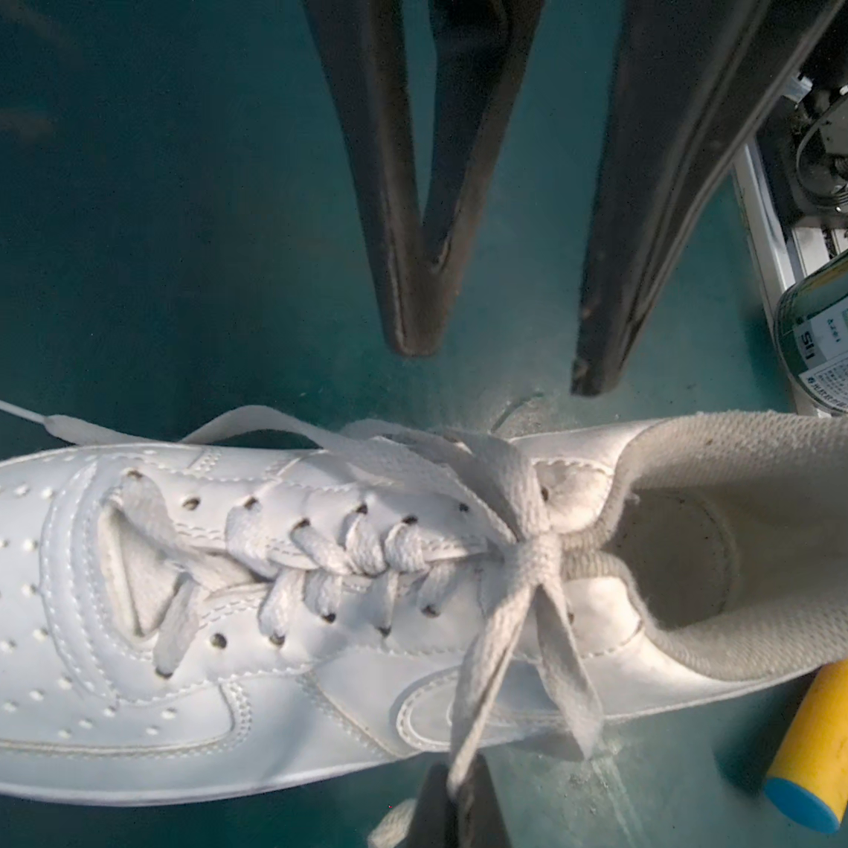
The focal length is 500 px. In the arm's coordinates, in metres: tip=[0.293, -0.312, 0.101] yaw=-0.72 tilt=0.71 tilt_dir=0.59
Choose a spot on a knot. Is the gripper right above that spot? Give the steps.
Knot: pixel (532, 547)
Where the gripper would land: (422, 741)
Gap right in the picture ≈ 0.014 m
Gap up in the picture ≈ 0.039 m
Picture right, in the arm's axes = (cos(yaw), sin(yaw)) = (cos(-0.72), sin(-0.72)) = (0.752, -0.659)
Picture up, in the arm's axes = (-sin(yaw), cos(yaw)) = (0.659, 0.752)
Move = gap right × picture right + gap up × picture up = 0.014 × (0.752, -0.659) + 0.039 × (0.659, 0.752) = (0.036, 0.020) m
Goal = tip + move = (0.293, -0.312) + (0.036, 0.020) = (0.329, -0.292) m
Length of the move = √(0.036² + 0.020²) = 0.041 m
Lined up (within 0.02 m)? 0.041 ≥ 0.02, so no
